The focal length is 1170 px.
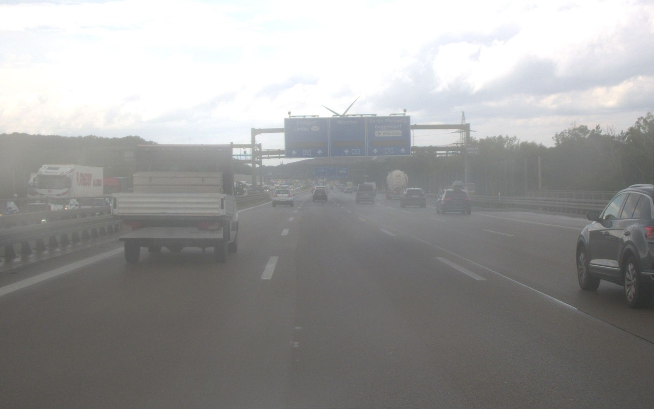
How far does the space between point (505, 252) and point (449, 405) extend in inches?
737

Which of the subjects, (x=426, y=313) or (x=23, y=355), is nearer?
(x=23, y=355)

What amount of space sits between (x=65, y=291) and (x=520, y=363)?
27.1 feet

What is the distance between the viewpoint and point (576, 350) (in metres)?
10.9

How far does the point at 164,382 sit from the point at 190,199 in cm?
1100

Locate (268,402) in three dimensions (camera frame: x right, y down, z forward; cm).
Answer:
(-39, 140, 819)

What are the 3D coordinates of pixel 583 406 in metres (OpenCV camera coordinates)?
(1.79, 1.41, 8.07)

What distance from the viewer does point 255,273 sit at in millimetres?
19755

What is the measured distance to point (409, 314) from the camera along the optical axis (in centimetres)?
1384

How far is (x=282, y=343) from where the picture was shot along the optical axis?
11.2 metres

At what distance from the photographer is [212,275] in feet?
63.4

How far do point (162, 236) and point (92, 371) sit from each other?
10733 mm

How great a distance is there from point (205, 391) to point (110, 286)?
886 cm

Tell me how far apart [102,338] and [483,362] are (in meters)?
3.75

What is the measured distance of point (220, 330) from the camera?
1209 cm

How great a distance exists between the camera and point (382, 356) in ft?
33.7

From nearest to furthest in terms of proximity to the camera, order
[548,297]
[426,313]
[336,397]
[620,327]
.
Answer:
[336,397] → [620,327] → [426,313] → [548,297]

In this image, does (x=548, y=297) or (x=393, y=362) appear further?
(x=548, y=297)

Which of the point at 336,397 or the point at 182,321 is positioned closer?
the point at 336,397

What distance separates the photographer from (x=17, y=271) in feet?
64.2

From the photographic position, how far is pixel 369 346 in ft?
36.1

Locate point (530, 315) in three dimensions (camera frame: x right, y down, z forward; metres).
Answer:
(2.40, 1.34, 13.64)

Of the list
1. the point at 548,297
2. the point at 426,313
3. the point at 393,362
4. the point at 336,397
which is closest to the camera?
the point at 336,397
